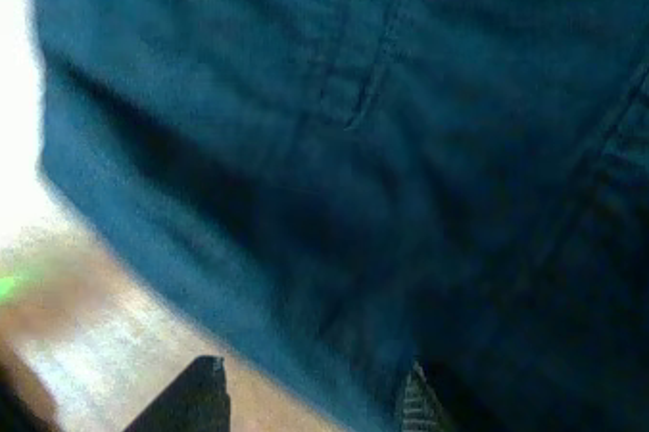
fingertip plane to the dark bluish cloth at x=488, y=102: 86 millimeters
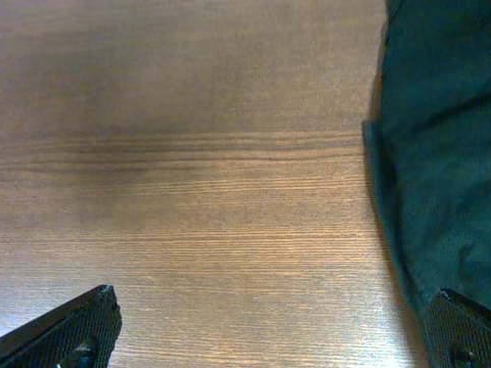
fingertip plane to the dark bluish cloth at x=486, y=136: 179 millimeters
